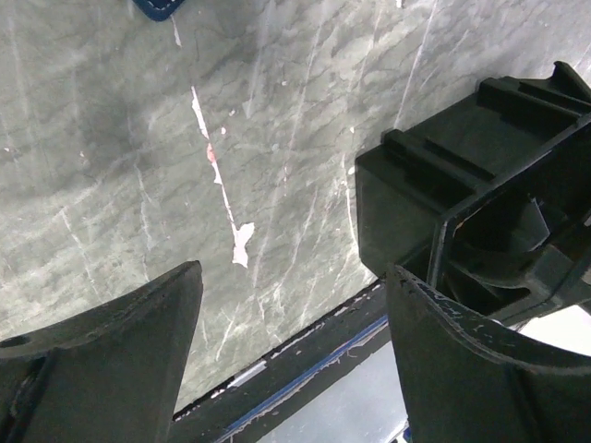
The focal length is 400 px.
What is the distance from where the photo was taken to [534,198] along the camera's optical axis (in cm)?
24.9

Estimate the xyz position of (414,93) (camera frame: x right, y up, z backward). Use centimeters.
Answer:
(7.3, 7.9, -24.4)

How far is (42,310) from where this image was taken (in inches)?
7.13

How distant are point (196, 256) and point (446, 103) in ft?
0.630

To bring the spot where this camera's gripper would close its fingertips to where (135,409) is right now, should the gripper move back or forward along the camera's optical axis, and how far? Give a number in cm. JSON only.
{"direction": "back", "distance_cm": 5.5}

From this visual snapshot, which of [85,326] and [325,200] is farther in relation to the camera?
[325,200]

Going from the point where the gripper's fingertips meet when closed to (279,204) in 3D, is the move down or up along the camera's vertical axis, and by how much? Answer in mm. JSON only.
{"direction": "up", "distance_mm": 28}

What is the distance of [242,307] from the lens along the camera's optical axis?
26.4 centimetres

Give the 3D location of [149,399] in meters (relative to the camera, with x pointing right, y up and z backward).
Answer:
(-0.037, -0.045, -0.102)

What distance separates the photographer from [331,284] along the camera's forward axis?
0.312 metres

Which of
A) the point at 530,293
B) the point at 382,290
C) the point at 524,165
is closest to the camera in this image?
the point at 530,293

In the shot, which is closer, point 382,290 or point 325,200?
point 325,200

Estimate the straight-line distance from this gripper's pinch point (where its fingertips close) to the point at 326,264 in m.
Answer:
0.145

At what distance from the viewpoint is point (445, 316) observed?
92mm

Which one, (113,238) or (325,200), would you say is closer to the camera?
(113,238)

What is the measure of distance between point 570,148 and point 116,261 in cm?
25.8

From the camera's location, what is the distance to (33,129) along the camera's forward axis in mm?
141

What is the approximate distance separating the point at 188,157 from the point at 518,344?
149mm

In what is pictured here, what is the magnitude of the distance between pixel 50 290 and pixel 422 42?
0.229 m

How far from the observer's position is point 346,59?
0.201m

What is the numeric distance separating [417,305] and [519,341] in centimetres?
2.9

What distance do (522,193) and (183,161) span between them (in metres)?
0.212

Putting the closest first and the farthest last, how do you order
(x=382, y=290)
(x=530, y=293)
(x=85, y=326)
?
(x=85, y=326) < (x=530, y=293) < (x=382, y=290)

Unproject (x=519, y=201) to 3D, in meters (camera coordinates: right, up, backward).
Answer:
(0.145, 0.013, -0.252)

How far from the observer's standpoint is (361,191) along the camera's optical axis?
0.840ft

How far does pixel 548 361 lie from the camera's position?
0.061 metres

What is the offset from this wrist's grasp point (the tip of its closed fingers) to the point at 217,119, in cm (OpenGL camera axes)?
(-3.3, 6.4, -2.9)
